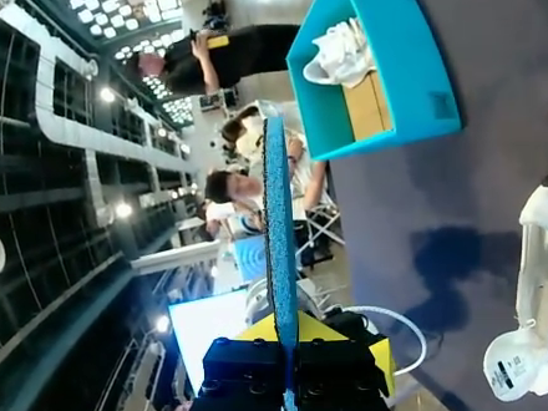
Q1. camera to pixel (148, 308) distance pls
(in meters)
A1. About 6.32 m from the camera.

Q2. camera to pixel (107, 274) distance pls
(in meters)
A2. About 5.27 m from the camera.

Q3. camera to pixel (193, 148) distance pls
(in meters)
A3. About 7.30 m from the camera.

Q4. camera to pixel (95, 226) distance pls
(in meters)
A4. About 5.17 m from the camera.

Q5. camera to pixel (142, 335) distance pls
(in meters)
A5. About 5.60 m from the camera.

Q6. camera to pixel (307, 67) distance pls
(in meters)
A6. About 0.55 m from the camera.

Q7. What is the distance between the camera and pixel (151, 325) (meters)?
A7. It's 6.12 m away.

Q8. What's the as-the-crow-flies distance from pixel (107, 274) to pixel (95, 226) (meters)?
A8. 1.20 m

